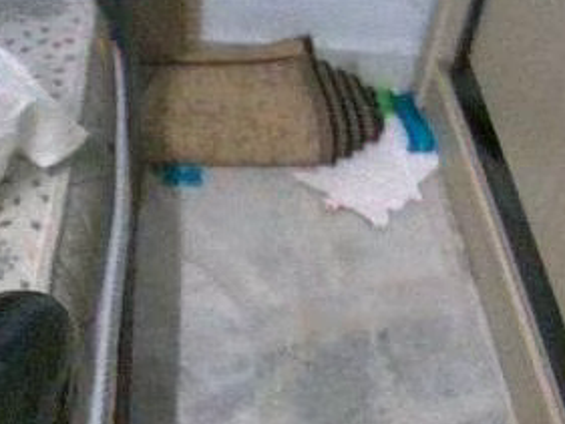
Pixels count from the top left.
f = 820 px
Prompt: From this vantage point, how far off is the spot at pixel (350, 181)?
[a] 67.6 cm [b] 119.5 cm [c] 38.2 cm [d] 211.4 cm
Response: b

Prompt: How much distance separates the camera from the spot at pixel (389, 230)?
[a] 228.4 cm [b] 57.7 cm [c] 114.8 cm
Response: c

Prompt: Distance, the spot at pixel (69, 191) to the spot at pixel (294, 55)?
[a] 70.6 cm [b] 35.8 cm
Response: a

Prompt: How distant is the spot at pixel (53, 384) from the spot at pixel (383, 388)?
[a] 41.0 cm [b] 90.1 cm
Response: b

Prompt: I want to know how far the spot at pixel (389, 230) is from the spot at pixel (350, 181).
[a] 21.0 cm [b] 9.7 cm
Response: b

